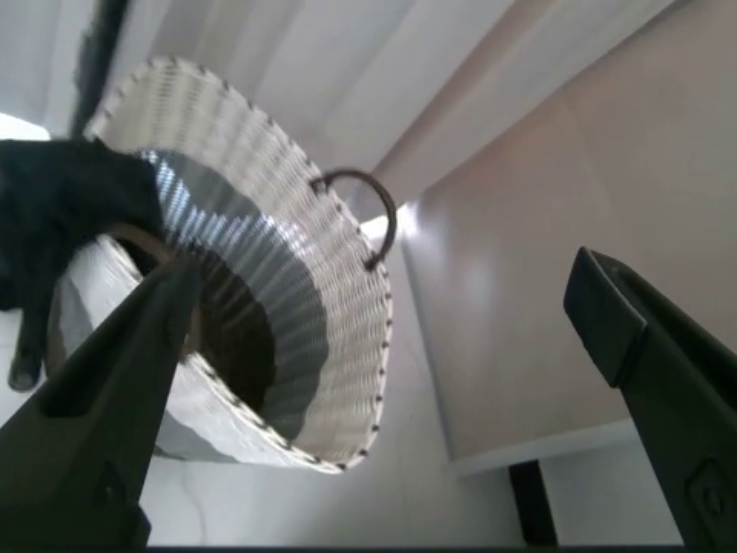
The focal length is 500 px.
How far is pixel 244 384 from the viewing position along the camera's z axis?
83.4 centimetres

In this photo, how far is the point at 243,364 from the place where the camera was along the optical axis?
33.73 inches

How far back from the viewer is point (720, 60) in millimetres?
911

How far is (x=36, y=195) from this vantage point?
0.36 m

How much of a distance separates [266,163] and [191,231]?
214mm

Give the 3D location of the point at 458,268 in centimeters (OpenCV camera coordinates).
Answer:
(23.2, -2.1, 128.9)

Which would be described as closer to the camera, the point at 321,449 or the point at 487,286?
the point at 321,449

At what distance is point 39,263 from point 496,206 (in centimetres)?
102.1

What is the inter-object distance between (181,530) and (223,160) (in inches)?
23.22

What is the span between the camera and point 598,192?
41.02 inches

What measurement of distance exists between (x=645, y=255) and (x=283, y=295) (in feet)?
2.27

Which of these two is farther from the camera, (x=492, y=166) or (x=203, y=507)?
(x=492, y=166)

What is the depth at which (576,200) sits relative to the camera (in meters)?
1.07

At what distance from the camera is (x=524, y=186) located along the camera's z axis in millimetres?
1172

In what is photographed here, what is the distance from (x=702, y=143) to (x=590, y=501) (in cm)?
78.3

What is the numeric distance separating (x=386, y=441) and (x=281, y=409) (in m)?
0.48

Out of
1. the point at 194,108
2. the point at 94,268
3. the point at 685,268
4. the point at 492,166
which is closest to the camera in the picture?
the point at 94,268

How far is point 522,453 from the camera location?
3.475 ft

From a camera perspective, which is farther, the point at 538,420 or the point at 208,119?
the point at 538,420

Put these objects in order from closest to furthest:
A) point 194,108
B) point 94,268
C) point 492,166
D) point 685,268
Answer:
point 94,268
point 194,108
point 685,268
point 492,166

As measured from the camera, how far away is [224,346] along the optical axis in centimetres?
87.8

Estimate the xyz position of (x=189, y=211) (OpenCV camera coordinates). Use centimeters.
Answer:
(-29.0, -10.5, 78.2)

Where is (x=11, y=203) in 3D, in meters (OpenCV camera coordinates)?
(-0.275, -0.056, 0.361)
